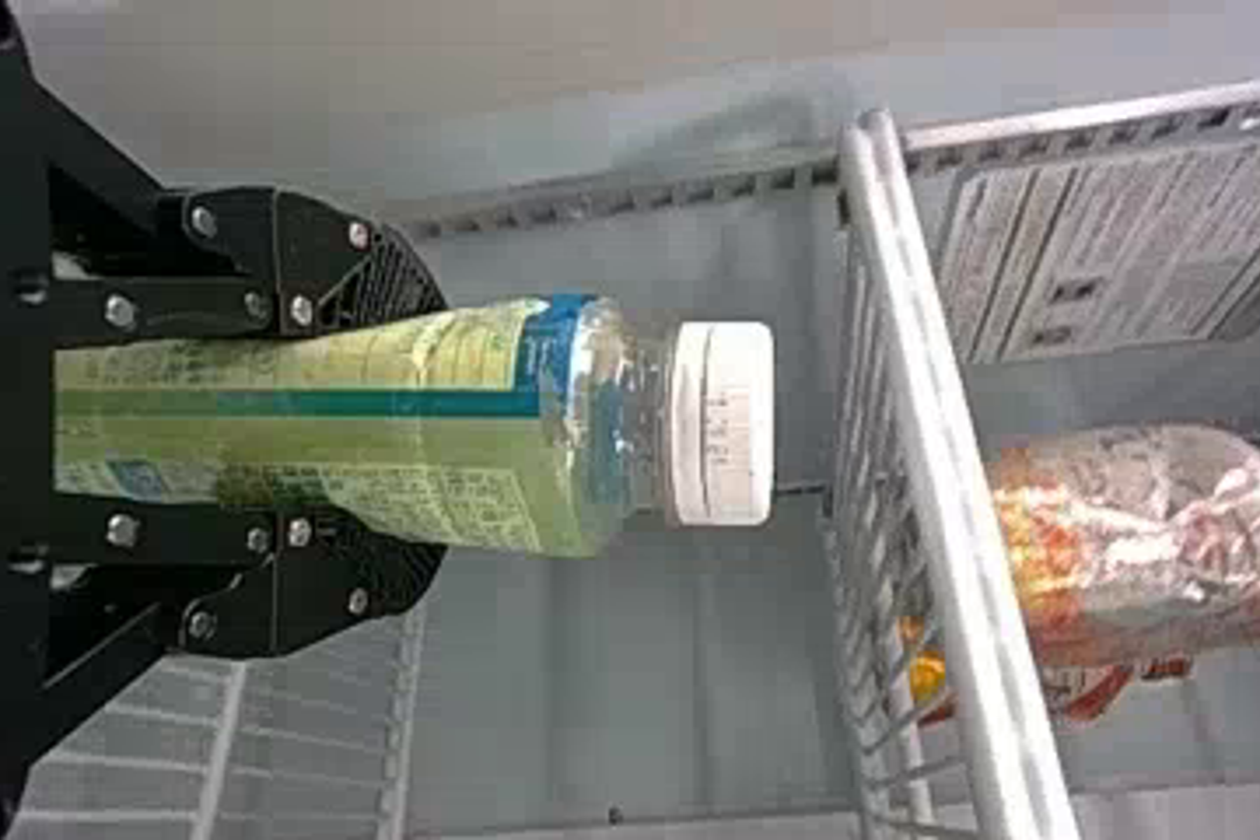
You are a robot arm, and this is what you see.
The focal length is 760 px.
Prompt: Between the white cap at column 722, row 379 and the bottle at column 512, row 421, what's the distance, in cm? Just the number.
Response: 3.8

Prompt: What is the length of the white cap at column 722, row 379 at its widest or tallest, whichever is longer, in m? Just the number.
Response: 0.038

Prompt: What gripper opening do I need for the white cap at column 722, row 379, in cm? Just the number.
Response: 1.9

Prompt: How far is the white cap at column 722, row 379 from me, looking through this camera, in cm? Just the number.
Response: 13.9

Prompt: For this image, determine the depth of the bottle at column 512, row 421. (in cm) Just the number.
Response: 13.3

